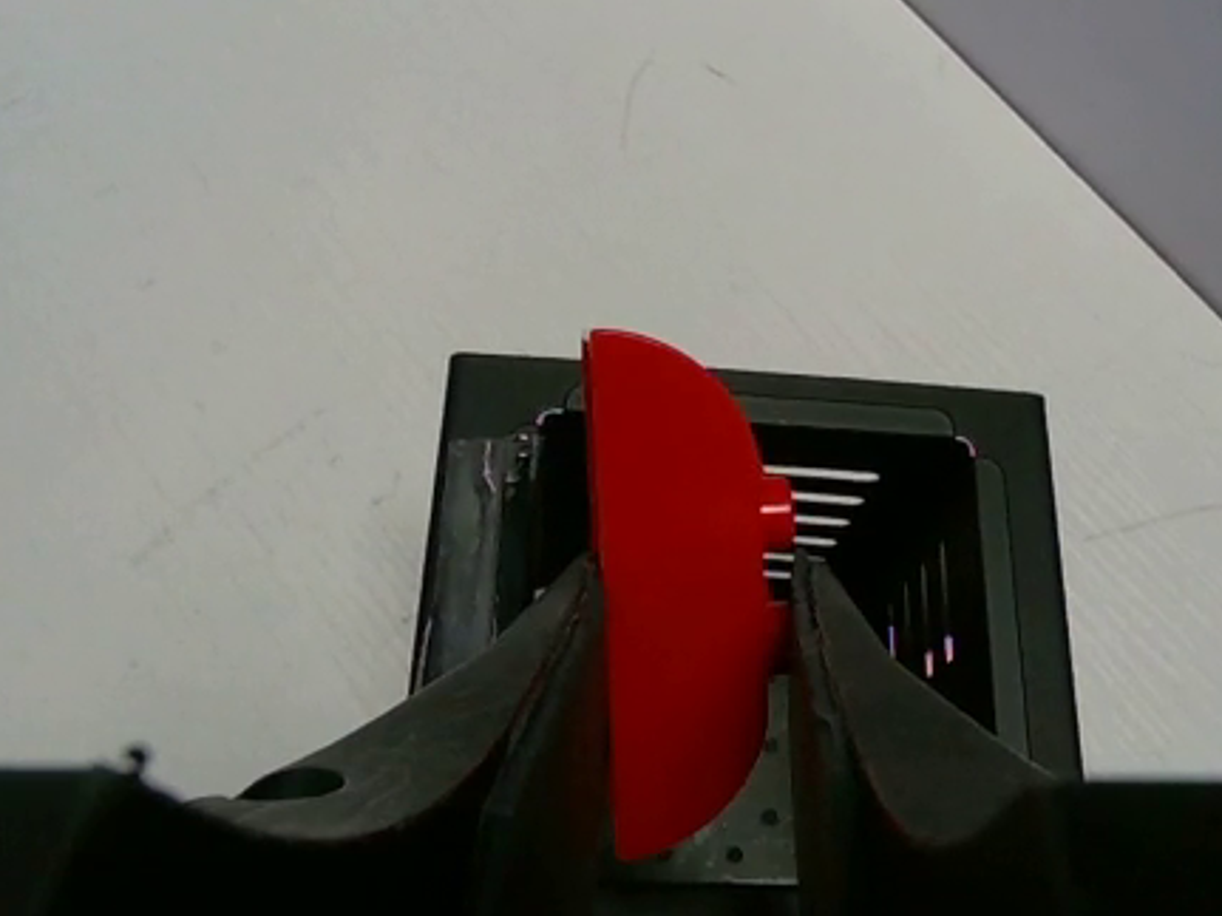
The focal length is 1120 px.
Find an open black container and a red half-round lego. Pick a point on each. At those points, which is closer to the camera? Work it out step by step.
Open black container: at (1010, 531), depth ≈ 19.2 cm
Red half-round lego: at (673, 531), depth ≈ 13.5 cm
Compare the depths: 13.5 < 19.2
Closer to the camera: red half-round lego
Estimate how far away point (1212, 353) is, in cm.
37.5
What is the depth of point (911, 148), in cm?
38.9
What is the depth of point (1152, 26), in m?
0.34
